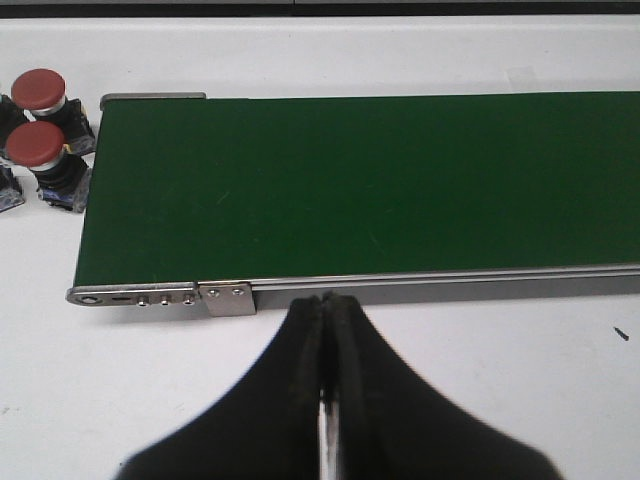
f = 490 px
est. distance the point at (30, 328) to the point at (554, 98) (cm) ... 43.8
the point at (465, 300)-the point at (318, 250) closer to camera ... point at (318, 250)
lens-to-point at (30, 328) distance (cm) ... 36.0
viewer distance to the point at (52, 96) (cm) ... 36.4
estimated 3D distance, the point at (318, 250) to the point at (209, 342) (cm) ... 11.3
